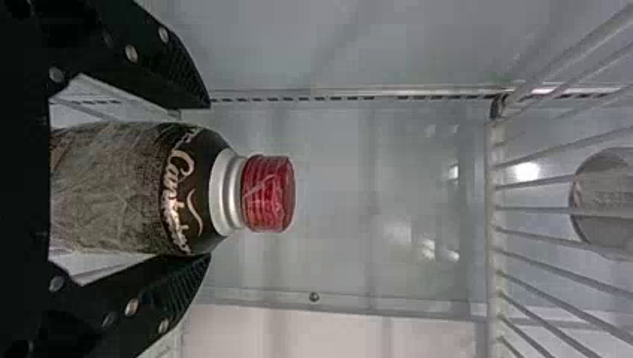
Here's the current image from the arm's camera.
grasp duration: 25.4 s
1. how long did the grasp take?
The grasp took 25.4 s.
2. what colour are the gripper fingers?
The gripper fingers are black.
3. the depth at the dark red-capped bottle at (123, 185)?
about 0.138 m
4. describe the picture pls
A black gripper is around a dark bottle with a screw cap inside a white, fridge-like compartment, with a wire rack and a clear cylindrical item on the right.
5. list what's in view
gripper fingers, capped bottle, wire rack, clear cylindrical item, white panels
